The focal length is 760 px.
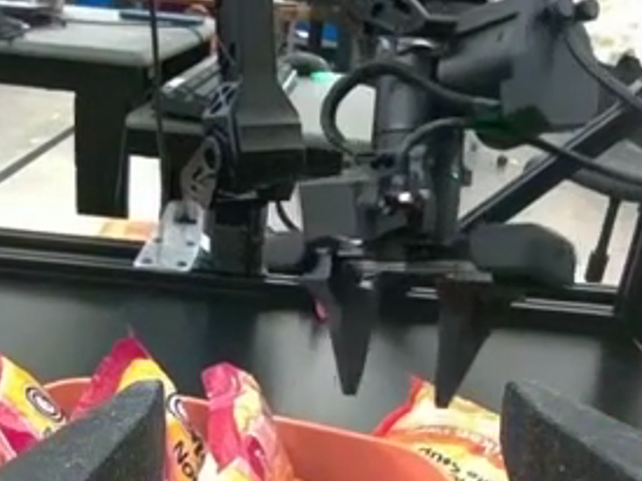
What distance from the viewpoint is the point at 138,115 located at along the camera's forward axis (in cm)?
102.6

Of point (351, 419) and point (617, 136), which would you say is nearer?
point (351, 419)

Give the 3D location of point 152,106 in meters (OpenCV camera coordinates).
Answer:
(-0.232, -0.183, 1.035)

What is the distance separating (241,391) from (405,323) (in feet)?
1.182

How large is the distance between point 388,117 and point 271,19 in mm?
214

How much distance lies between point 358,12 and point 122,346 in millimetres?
253

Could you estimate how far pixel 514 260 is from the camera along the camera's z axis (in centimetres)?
39.8

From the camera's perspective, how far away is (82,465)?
73 millimetres

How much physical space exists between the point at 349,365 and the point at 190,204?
1.253 ft

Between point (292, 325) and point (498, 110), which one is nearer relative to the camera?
point (498, 110)

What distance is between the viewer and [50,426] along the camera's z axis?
30.3 centimetres

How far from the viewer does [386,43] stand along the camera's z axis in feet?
1.499

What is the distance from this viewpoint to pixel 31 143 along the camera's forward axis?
3.731 metres

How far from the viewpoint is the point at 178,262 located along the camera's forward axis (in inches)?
26.34

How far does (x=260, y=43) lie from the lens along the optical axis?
2.038 ft

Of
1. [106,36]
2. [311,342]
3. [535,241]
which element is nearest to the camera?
[535,241]

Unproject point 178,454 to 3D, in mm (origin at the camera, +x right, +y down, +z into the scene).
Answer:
(-57, 85, 293)

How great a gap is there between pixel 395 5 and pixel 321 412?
25.9 centimetres

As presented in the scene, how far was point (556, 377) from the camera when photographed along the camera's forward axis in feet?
1.932

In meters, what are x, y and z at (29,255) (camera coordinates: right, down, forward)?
(-0.261, 0.013, 0.657)

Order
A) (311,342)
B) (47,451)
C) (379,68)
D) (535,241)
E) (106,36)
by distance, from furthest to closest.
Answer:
(106,36) > (311,342) > (379,68) > (535,241) > (47,451)

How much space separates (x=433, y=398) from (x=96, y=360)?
0.238 m
